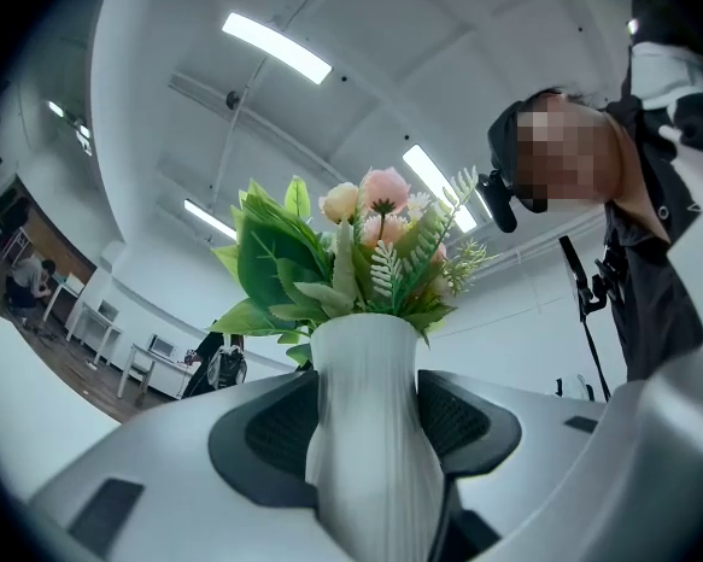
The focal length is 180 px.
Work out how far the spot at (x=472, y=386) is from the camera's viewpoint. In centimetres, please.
6.0 centimetres
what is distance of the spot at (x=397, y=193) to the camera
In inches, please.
3.5 inches
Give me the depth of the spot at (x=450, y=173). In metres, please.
2.077 metres
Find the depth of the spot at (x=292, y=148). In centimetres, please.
209.1 centimetres
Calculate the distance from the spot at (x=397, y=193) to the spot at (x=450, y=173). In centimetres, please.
278.7 centimetres
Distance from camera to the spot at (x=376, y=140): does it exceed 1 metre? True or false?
true
